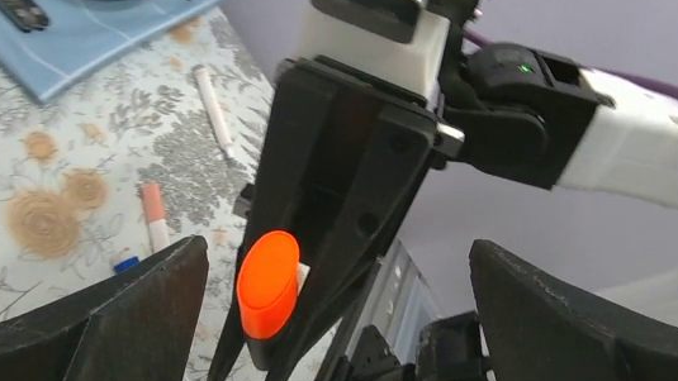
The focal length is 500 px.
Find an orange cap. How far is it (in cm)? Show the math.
Location: (269, 272)
Edge pixels: (264, 337), (271, 231)
Apparent span = √((271 − 264)² + (337 − 231)²) = 106 px
True span ≈ 3.2 cm
Depth = focal length × true span ÷ apparent span = 500 × 3.2 ÷ 106 = 15.1 cm
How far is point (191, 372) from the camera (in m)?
0.342
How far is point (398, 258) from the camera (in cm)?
71.4
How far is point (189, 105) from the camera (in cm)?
47.0
